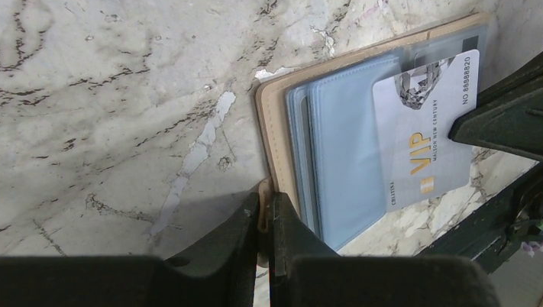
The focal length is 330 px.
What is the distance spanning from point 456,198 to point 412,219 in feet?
0.187

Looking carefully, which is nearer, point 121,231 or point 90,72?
point 90,72

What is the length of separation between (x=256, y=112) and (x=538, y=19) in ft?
0.777

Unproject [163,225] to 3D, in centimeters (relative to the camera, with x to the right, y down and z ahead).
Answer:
(-4.3, 2.9, 13.2)

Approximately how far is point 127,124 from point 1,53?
3.6 centimetres

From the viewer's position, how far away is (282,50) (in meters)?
0.132

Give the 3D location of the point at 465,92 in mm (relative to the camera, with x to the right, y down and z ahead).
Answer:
(99, -31, 164)

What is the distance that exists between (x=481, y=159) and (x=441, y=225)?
63mm

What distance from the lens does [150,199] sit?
0.125 metres

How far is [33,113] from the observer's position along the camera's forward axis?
0.318 feet

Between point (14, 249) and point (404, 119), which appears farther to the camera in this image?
point (404, 119)

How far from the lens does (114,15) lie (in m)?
0.099

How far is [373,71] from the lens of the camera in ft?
0.497

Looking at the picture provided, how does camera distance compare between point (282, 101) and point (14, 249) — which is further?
point (282, 101)

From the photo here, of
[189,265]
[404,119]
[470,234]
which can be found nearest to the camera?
[189,265]

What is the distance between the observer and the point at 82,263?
0.033 m

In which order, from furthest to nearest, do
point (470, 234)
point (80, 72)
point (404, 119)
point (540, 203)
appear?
point (540, 203) → point (470, 234) → point (404, 119) → point (80, 72)

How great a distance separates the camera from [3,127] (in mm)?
95

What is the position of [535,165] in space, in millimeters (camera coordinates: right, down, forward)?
(279, 12, 336)

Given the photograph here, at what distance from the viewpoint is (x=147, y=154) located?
11.9cm

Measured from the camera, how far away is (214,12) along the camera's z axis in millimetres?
114

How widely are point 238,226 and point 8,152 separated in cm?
7.0

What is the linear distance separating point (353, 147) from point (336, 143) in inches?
0.47
